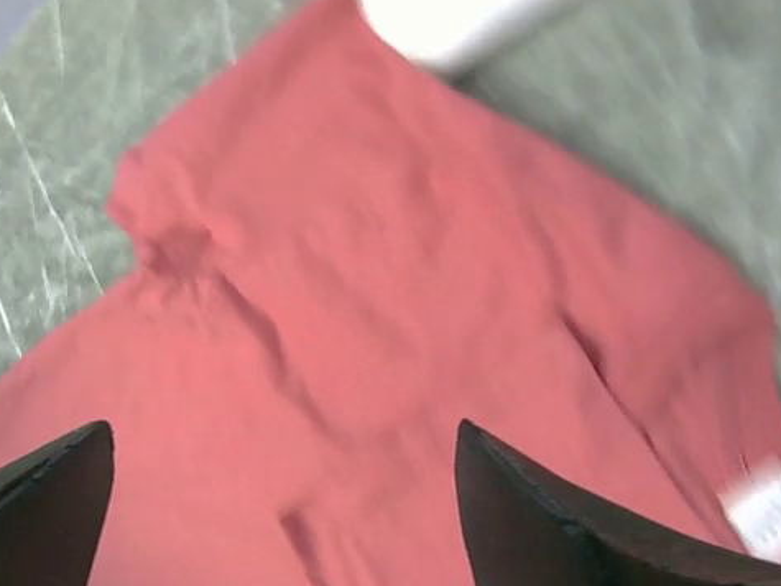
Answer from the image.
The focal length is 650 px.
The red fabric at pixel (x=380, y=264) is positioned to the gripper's right.
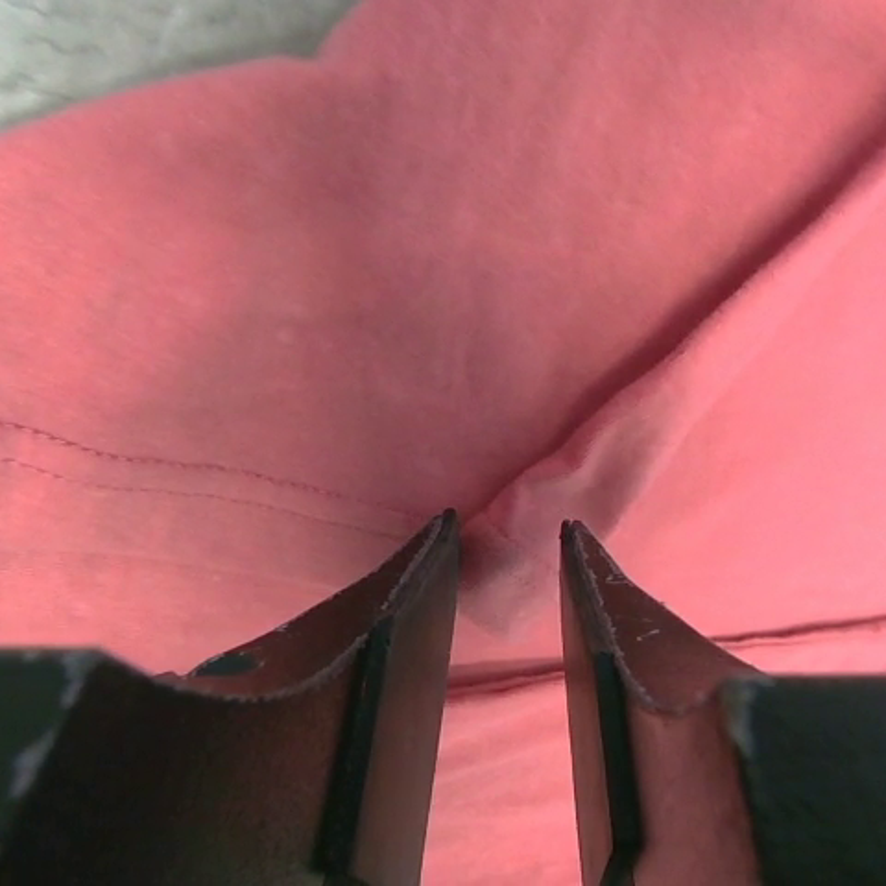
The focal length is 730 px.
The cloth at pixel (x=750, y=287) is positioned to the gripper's right.
